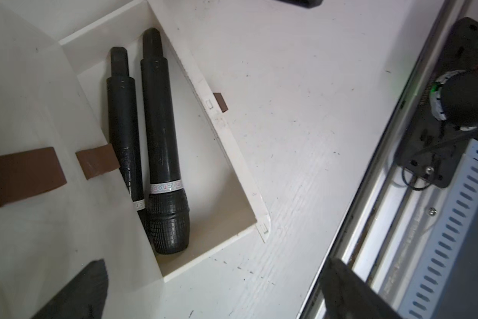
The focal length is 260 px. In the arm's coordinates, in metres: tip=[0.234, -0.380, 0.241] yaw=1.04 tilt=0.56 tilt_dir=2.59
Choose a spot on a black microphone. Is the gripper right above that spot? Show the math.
Black microphone: pixel (169, 222)
Where the gripper would land: (215, 189)
Offset right in the picture ≈ -0.048 m
Offset up in the picture ≈ -0.025 m
Picture right, in the arm's axes = (cos(yaw), sin(yaw)) = (cos(1.04), sin(1.04)) = (0.506, 0.862)
Picture up, in the arm's axes = (-sin(yaw), cos(yaw)) = (-0.862, 0.506)
Move = offset right · picture right + offset up · picture up = -0.048 · (0.506, 0.862) + (-0.025) · (-0.862, 0.506) = (-0.003, -0.054) m
Target = tip + move = (0.234, -0.380) + (-0.003, -0.054) = (0.231, -0.434) m
Length of the move = √((-0.003)² + (-0.054)²) = 0.054 m
Lined up (within 0.02 m)? 0.054 ≥ 0.02, so no
